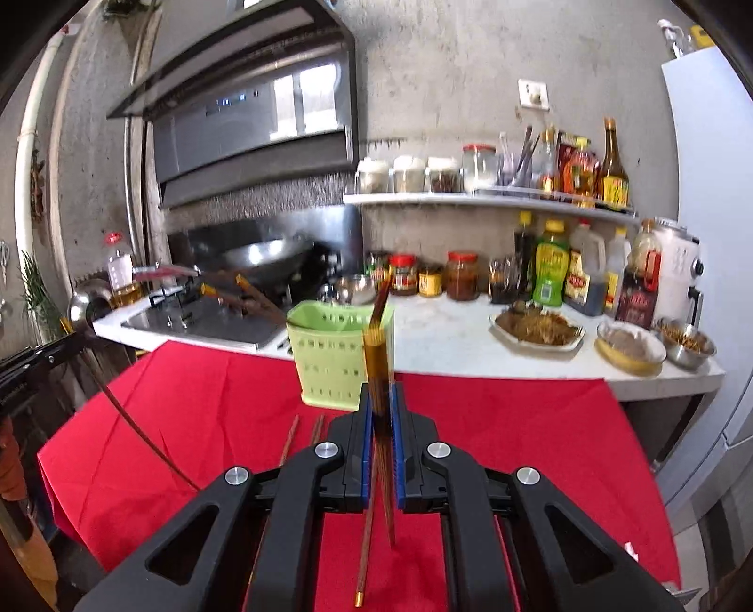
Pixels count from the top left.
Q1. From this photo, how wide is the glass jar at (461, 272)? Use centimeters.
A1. About 9 cm.

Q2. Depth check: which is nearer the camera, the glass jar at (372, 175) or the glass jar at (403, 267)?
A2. The glass jar at (372, 175).

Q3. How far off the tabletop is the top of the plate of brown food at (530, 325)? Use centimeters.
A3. About 4 cm.

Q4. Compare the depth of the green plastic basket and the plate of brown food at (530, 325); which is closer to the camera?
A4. The green plastic basket.

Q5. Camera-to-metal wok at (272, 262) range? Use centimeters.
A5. About 64 cm.

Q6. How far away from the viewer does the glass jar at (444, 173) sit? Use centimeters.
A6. About 64 cm.

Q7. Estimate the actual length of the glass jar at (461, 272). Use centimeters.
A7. About 14 cm.

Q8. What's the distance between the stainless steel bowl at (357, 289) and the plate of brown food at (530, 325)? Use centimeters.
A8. About 45 cm.

